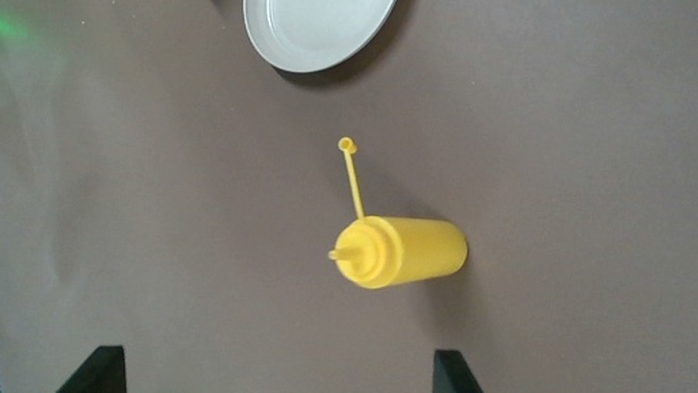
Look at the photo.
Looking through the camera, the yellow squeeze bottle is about 332 mm away.
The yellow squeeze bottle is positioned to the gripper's right.
